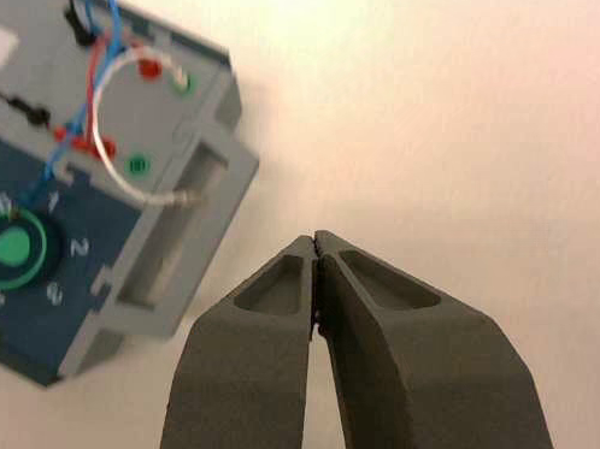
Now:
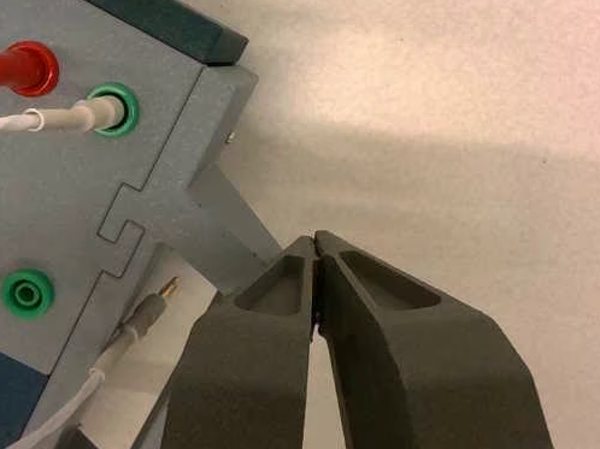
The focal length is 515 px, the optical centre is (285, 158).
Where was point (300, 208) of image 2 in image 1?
[261, 181]
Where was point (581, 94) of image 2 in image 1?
[406, 108]
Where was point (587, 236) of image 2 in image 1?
[427, 185]
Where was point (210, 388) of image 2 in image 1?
on the gripper
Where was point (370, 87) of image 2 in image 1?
[294, 112]
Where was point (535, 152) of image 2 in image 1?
[388, 140]
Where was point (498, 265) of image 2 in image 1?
[379, 206]
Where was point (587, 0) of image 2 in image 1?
[399, 63]
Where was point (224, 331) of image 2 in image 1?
on the gripper
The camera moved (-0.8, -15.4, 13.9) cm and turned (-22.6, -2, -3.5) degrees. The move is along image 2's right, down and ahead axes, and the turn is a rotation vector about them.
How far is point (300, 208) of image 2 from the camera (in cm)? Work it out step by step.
In image 1: (261, 181)
Lens distortion: small
Without the rotation = (261, 181) rotated by (22.6, 2, 3.5) degrees = (283, -31)
Disparity in y = -31 - 208 = -239 px
Pixels from centre = -31 - 158 = -189 px
Depth = (focal length * move down - pixels from centre * move ahead) / disparity = (515 * (-15.4) - (-189) * 13.9) / (-239) = (-7931 - (-2627.1)) / (-239) = -5303.9 / (-239) = 22.2 cm
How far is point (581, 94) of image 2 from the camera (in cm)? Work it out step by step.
In image 1: (406, 108)
Lens distortion: small
Without the rotation = (406, 108) rotated by (22.6, 2, 3.5) degrees = (452, -109)
Disparity in y = -109 - 94 = -203 px
Pixels from centre = -109 - 158 = -267 px
Depth = (focal length * move down - pixels from centre * move ahead) / disparity = (515 * (-15.4) - (-267) * 13.9) / (-203) = (-7931 - (-3711.3)) / (-203) = -4219.7 / (-203) = 20.8 cm
